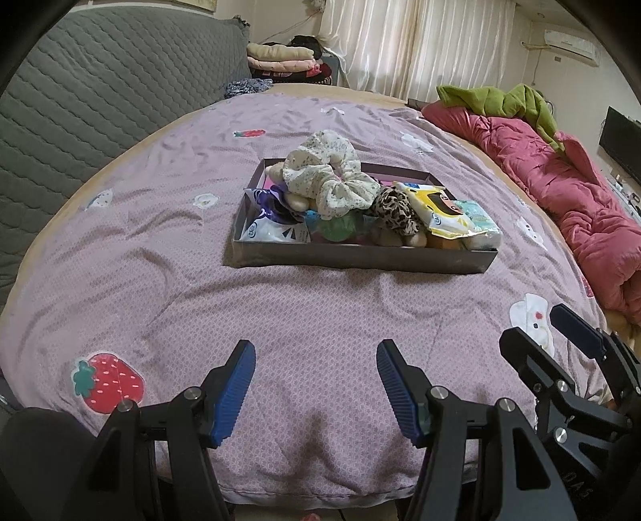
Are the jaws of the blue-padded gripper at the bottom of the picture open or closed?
They are open
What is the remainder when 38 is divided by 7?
The remainder is 3.
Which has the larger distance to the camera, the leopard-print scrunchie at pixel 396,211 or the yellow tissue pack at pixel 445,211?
Probably the yellow tissue pack.
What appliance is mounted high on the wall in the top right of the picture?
A white air conditioner
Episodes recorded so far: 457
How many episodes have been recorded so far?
So far, 457 episodes have been recorded.
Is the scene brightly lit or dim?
Bright
